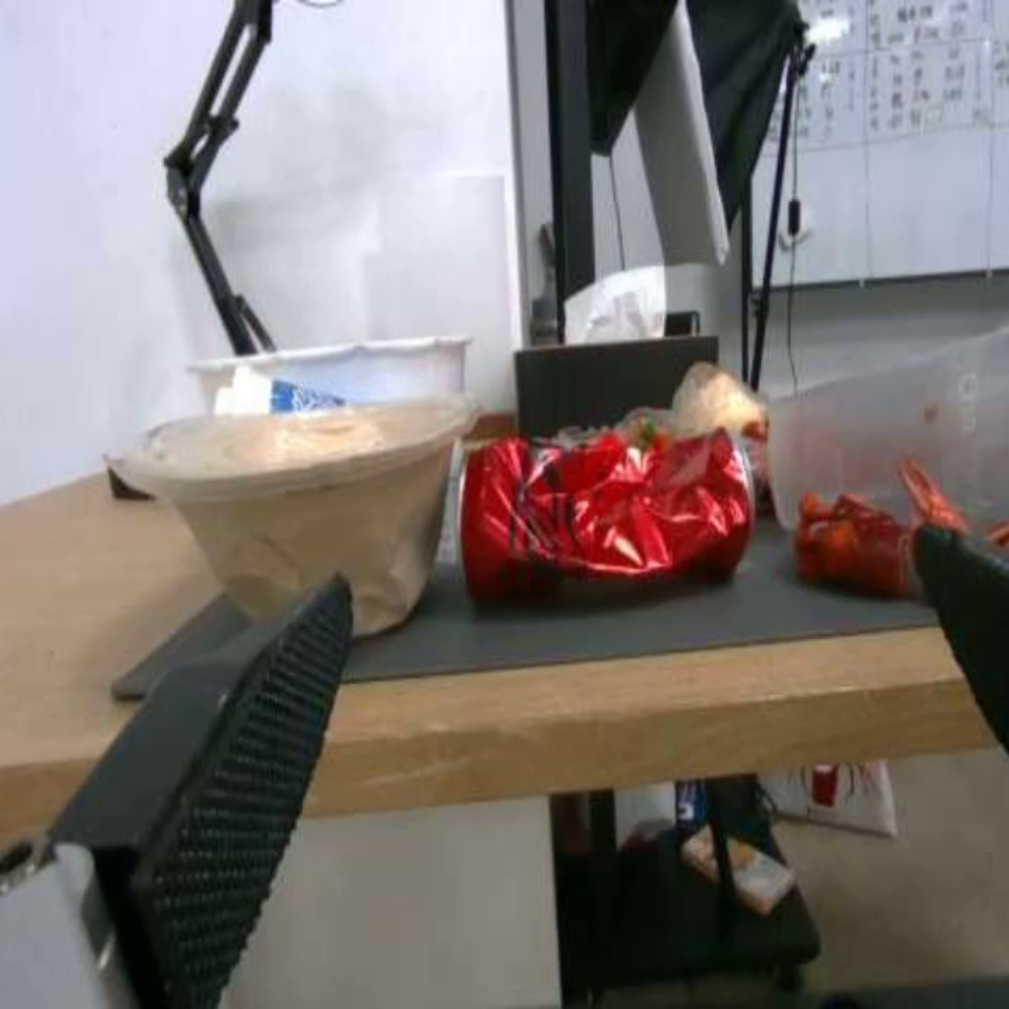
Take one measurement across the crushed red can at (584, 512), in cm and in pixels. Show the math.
Physical span ≈ 13.0 cm
Opposite edges: (460, 524), (752, 498)
Span in the image = √((752 - 460)² + (524 - 498)²) = 293 px
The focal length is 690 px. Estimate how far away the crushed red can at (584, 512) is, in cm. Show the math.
Distance = focal length × physical span / span in the image = 690 × 13.0 / 293 = 30.6 cm
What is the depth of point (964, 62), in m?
2.525
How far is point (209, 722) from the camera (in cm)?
7.9
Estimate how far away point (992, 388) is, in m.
0.311
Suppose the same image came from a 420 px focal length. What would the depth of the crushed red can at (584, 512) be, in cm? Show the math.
Distance = focal length × physical span / span in the image = 420 × 13.0 / 293 = 18.6 cm
